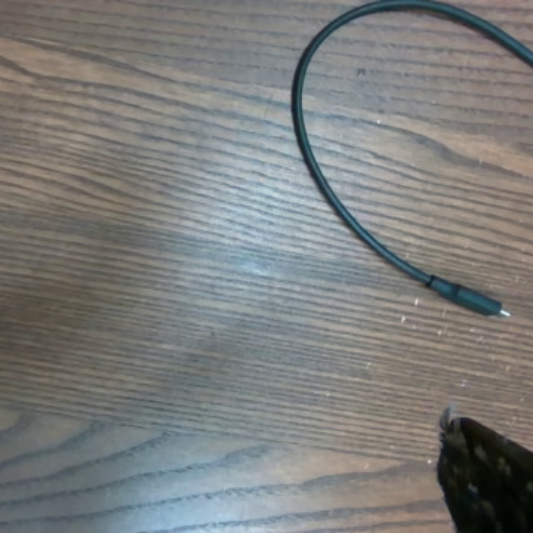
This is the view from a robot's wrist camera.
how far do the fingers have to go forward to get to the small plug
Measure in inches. 5.1 inches or so.
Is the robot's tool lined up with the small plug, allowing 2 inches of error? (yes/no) no
